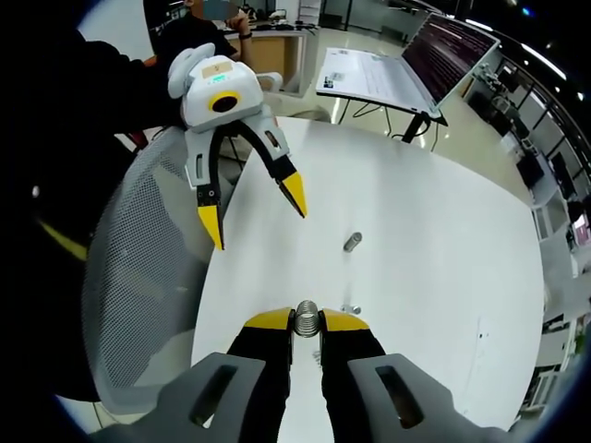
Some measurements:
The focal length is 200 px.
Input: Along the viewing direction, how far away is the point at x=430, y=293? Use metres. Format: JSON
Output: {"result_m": 0.293}
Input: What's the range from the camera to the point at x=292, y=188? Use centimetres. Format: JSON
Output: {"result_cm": 20.0}
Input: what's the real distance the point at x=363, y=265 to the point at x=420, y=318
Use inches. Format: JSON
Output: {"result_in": 6.0}
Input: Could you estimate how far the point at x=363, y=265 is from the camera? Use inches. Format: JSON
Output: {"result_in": 12.3}
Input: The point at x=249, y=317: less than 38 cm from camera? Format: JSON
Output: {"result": true}
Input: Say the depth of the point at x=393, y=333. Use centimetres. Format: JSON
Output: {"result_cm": 26.4}
